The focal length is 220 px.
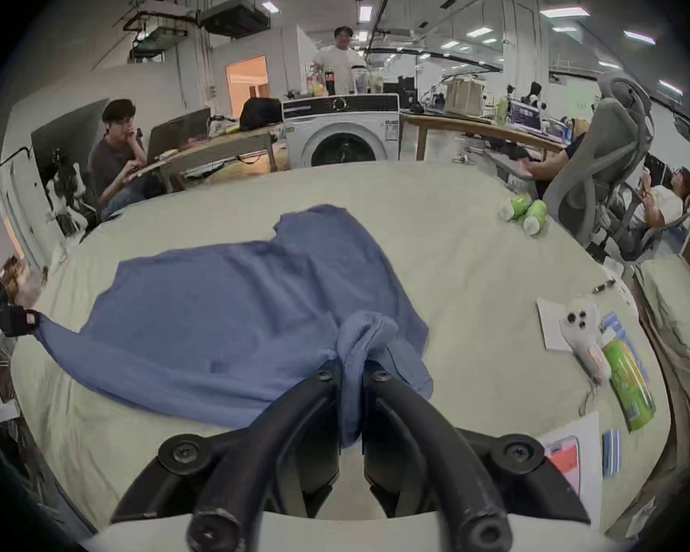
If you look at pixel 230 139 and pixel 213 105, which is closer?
pixel 230 139

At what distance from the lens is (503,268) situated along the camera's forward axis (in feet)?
1.050

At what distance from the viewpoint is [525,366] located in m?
0.200

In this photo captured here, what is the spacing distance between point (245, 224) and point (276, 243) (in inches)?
7.41

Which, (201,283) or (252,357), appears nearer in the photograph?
(252,357)

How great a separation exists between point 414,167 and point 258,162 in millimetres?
1184

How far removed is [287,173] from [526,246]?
0.795 meters

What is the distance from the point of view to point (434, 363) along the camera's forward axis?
225mm

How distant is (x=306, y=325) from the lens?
0.854 feet

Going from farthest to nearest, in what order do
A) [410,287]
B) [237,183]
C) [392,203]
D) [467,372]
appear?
[237,183]
[392,203]
[410,287]
[467,372]

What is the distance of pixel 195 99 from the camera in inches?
137.39

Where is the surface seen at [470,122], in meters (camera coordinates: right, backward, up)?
(0.631, -0.839, 0.771)

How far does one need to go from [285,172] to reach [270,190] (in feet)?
0.673

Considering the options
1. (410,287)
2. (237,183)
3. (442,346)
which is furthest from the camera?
(237,183)

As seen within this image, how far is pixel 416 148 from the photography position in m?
1.061

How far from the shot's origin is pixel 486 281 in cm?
30.3

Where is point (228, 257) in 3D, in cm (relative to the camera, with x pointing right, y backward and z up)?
(-21.2, -37.3, 3.3)

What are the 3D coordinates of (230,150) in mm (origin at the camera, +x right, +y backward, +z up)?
(-580, -924, 621)

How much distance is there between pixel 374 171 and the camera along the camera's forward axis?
0.709 metres

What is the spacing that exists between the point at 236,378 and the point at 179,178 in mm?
1609

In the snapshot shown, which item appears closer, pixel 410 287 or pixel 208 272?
pixel 410 287

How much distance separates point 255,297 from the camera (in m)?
0.304

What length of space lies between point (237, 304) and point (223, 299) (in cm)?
3.0
